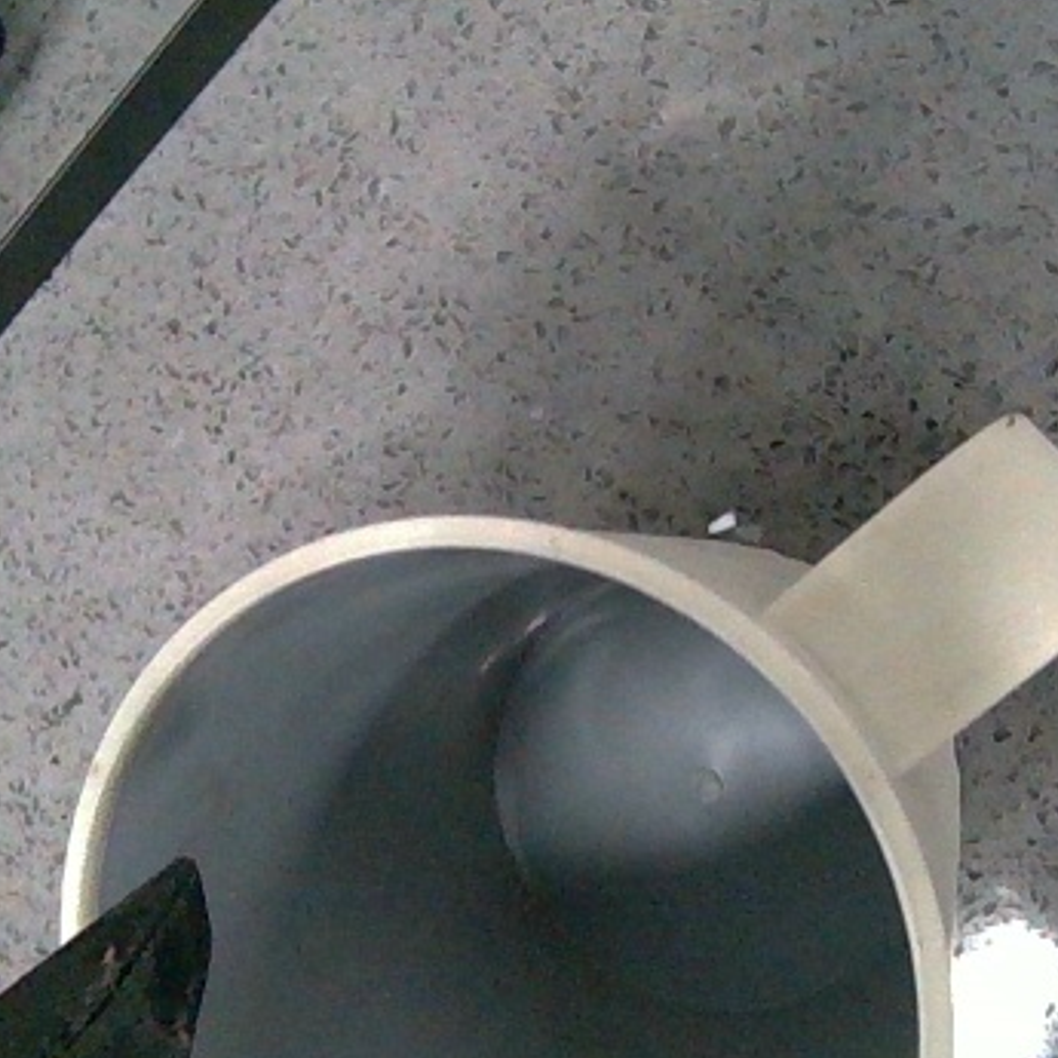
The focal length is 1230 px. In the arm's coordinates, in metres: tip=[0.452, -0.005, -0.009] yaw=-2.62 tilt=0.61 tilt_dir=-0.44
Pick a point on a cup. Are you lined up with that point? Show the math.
Cup: pixel (519, 875)
Going straight down, the gripper lands at: (853, 736)
Error right in the picture ≈ -0.054 m
Error up in the picture ≈ -0.027 m
Picture right, in the arm's axes = (cos(yaw), sin(yaw)) = (cos(-2.62), sin(-2.62)) = (-0.867, -0.498)
Picture up, in the arm's axes = (-sin(yaw), cos(yaw)) = (0.498, -0.867)
Move = error right · picture right + error up · picture up = -0.054 · (-0.867, -0.498) + (-0.027) · (0.498, -0.867) = (0.033, 0.050) m
Target = tip + move = (0.452, -0.005) + (0.033, 0.050) = (0.485, 0.045) m
Distance to move = √(0.033² + 0.050²) = 0.060 m
Lined up (within 0.02 m)? 0.060 ≥ 0.02, so no
